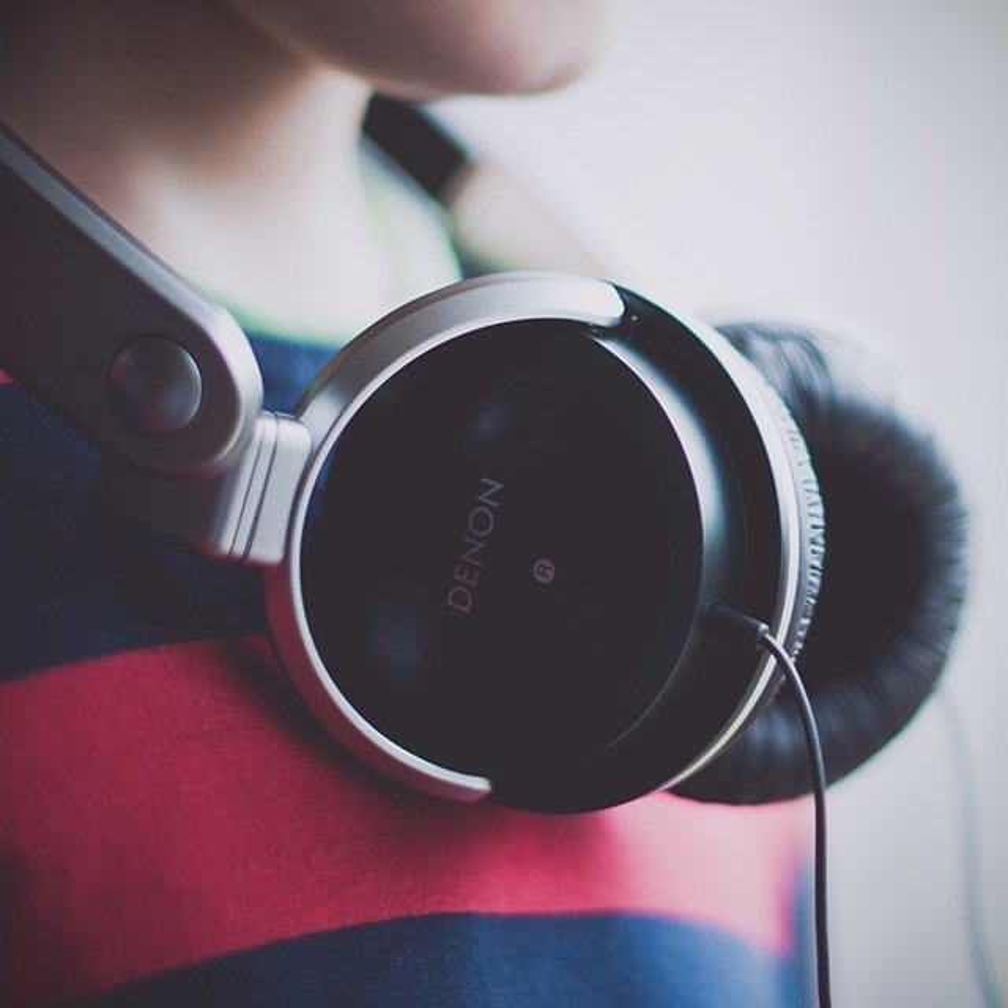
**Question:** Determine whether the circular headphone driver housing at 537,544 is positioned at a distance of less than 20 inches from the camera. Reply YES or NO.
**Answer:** YES

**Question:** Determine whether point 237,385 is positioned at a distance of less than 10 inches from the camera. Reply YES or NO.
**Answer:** YES

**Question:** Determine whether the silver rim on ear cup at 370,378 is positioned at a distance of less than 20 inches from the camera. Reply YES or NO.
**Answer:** YES

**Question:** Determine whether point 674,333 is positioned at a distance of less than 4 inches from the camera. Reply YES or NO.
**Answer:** NO

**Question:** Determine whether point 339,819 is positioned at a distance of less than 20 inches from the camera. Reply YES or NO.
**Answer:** YES

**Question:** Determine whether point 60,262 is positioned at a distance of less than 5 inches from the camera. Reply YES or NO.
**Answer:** NO

